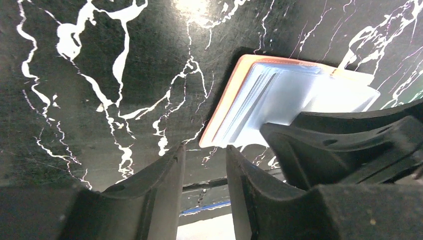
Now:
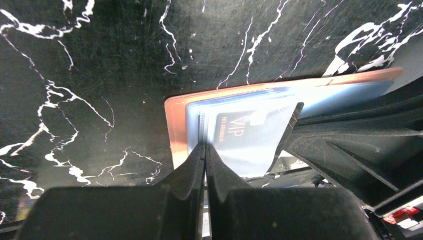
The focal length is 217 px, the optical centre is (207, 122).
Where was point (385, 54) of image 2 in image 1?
[378, 49]
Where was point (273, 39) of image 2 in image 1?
[315, 35]
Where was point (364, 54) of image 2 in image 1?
[366, 48]
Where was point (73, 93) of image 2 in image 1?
[198, 67]
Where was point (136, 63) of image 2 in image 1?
[241, 47]
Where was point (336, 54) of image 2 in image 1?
[349, 48]
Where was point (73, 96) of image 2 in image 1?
[197, 69]
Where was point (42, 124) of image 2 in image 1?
[168, 91]
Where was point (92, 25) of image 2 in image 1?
[230, 21]
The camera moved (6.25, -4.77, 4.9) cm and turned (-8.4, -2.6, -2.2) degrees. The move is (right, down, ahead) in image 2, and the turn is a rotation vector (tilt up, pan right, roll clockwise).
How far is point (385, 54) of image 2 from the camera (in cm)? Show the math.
Same point in image 1: (378, 49)
Lens distortion: small
Corrected for the turn = (378, 49) rotated by (8.4, 2.6, 2.2) degrees = (410, 15)
Disparity in y = 15 - 54 = -39 px
Pixels from centre = 15 - 122 = -107 px
Depth = (focal length * move down - pixels from centre * move ahead) / disparity = (217 * (-4.77) - (-107) * 4.9) / (-39) = (-1035.09 - (-524.3)) / (-39) = -510.79 / (-39) = 13.1 cm
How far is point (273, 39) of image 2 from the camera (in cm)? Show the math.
Same point in image 1: (315, 35)
Lens distortion: small
Corrected for the turn = (315, 35) rotated by (8.4, 2.6, 2.2) degrees = (341, -2)
Disparity in x = 341 - 273 = 68 px
Pixels from centre = 341 - 207 = 134 px
Depth = (focal length * move right - pixels from centre * move ahead) / disparity = (217 * 6.25 - 134 * 4.9) / 68 = (1356.25 - 656.6) / 68 = 699.65 / 68 = 10.3 cm
